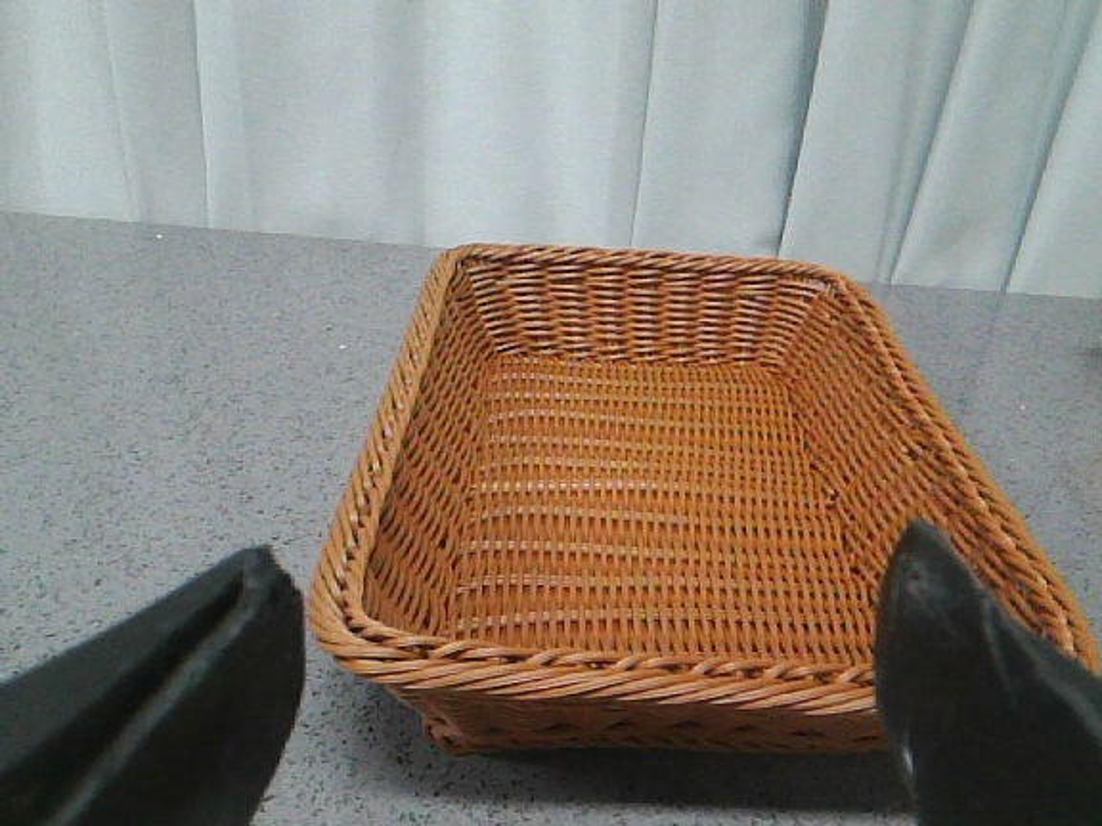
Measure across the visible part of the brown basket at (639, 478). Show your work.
Physical size: about 24.2 cm
Opposite edges: (342, 498), (1002, 495)
Size in pixels = sqrt((1002 - 342)^2 + (498 - 495)^2) = 660 px
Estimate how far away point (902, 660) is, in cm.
9.9
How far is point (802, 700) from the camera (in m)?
0.260
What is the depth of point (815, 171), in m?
0.682
